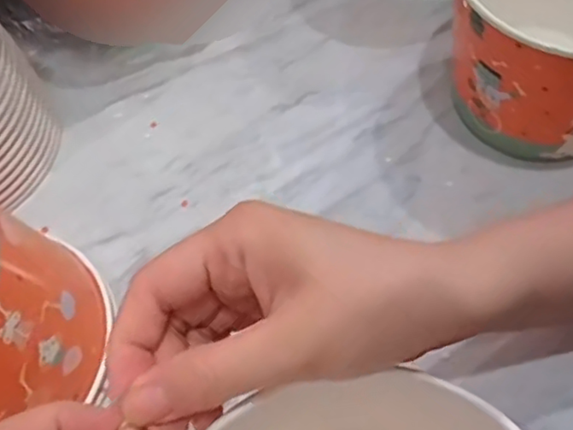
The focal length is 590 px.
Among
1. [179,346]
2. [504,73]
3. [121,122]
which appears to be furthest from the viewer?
[121,122]

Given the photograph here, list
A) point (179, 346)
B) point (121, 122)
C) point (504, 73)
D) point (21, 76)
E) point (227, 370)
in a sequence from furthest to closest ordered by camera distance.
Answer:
1. point (121, 122)
2. point (21, 76)
3. point (504, 73)
4. point (179, 346)
5. point (227, 370)

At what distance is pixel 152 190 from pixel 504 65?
26.5 cm

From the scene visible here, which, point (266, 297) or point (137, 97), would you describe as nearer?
point (266, 297)

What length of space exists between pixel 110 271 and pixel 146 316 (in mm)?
215

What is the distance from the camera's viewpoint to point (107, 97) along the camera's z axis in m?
0.495

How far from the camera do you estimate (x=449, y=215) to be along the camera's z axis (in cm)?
40.8

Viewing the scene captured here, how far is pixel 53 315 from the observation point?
33.7cm

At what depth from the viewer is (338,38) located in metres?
0.494

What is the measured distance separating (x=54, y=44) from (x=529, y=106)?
36.6 centimetres

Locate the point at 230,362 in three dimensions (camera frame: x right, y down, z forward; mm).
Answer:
(-19, 50, 211)

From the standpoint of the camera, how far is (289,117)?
464 millimetres

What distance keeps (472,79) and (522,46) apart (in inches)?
2.59

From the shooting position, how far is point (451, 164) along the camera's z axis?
0.433 m

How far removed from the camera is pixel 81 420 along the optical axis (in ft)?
0.663

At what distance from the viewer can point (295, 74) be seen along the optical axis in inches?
19.05

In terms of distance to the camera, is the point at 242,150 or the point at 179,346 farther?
the point at 242,150

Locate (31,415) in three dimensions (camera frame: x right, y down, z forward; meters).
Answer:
(-0.075, 0.058, 0.191)

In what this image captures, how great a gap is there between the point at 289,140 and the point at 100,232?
0.152 meters

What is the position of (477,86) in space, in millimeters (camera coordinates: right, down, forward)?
(129, -87, 385)

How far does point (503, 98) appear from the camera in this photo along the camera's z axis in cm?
37.0

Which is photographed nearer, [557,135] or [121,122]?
[557,135]

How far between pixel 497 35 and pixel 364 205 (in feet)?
0.514
